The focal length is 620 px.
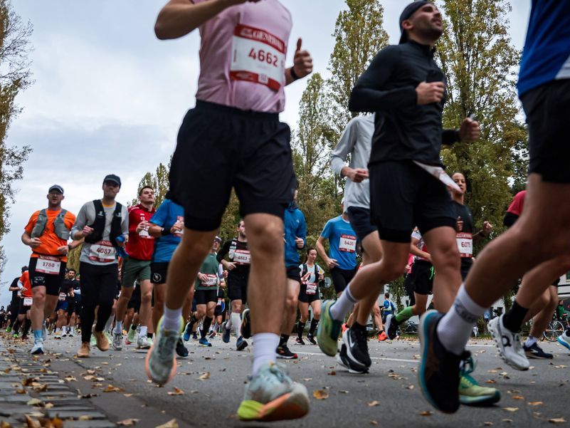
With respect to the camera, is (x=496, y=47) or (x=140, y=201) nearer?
(x=140, y=201)

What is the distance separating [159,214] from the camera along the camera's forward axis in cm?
800

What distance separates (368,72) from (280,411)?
2.56 meters

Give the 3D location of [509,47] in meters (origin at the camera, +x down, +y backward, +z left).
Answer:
(-6.89, -25.53, -9.28)

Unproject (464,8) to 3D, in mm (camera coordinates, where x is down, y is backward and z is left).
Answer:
(-8444, -25476, -7389)

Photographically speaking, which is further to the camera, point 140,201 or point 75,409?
point 140,201

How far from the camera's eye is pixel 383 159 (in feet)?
12.8

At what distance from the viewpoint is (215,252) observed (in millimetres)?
14071

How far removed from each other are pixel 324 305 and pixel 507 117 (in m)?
22.8

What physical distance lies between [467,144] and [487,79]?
10.8ft

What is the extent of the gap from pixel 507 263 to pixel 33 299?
718 cm

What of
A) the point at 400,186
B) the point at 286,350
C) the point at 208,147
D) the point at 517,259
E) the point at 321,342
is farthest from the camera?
the point at 286,350

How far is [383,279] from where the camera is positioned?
4.36m

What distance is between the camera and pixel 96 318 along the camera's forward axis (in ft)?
28.7

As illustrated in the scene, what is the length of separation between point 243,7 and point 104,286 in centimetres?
538

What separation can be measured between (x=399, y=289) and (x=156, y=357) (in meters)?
31.3

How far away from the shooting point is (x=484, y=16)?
25.7 meters

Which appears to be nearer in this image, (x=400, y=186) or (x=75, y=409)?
(x=75, y=409)

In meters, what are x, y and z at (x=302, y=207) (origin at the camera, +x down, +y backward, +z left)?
(-0.38, -37.21, -1.02)

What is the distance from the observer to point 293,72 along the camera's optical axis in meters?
3.65

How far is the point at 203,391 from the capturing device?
368cm

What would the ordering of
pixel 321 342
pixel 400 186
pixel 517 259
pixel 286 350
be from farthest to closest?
pixel 286 350
pixel 321 342
pixel 400 186
pixel 517 259

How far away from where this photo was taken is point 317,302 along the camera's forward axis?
517 inches
